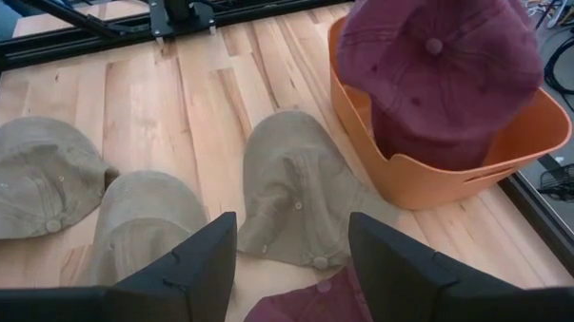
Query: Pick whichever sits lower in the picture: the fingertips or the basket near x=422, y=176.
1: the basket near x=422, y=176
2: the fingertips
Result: 2
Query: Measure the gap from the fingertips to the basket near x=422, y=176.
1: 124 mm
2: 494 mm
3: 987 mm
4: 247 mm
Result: 4
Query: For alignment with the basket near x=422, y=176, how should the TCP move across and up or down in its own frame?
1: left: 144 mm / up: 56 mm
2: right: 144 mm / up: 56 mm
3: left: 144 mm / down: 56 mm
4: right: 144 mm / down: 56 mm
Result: 4
